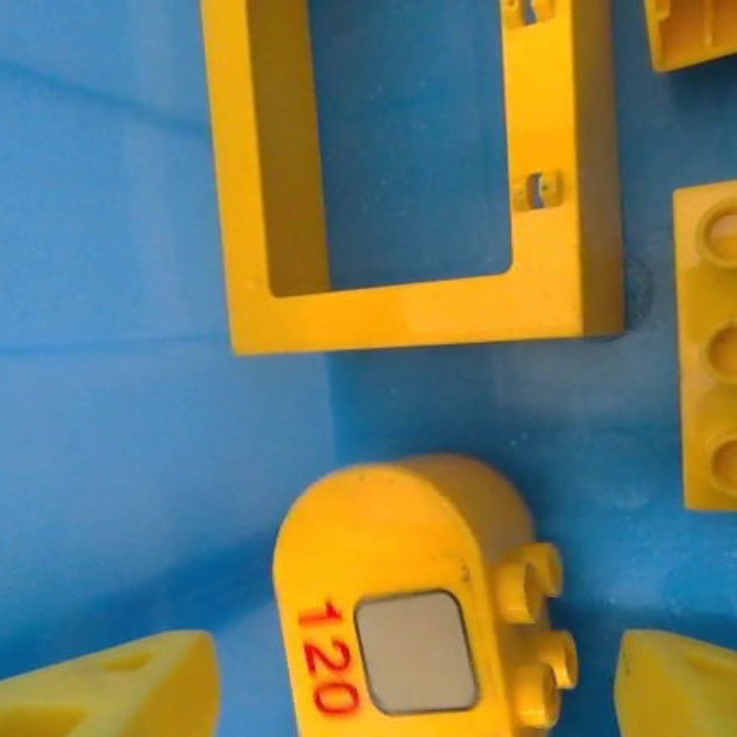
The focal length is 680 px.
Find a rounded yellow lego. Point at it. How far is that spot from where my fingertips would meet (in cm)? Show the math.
Where the fingertips would meet: pixel (415, 668), depth ≈ 9.3 cm
Rounded yellow lego: pixel (429, 663), depth ≈ 11.0 cm
Forward = object depth - fingertip depth = 11.0 - 9.3 = 1.7 cm
Right of the fingertips ≈ 0.3 cm
Down from the fingertips ≈ 0.6 cm
Total distance = √(forward² + right² + down²) = √(1.7² + 0.3² + 0.6²) = 1.8 cm
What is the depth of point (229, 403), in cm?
13.0
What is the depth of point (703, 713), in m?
0.067
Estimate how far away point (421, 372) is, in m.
0.140
